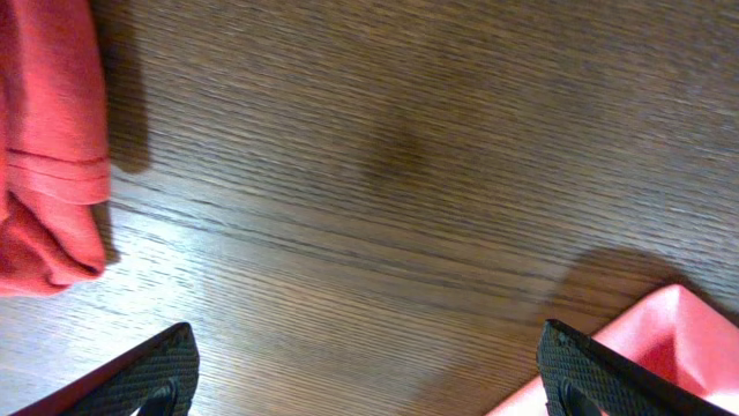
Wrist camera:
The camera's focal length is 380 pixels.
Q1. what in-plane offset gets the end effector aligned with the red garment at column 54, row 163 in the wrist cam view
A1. 98 millimeters to the left, 34 millimeters up.

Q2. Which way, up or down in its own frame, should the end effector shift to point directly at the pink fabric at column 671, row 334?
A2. Down.

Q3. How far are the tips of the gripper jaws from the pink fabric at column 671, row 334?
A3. 112 millimeters.

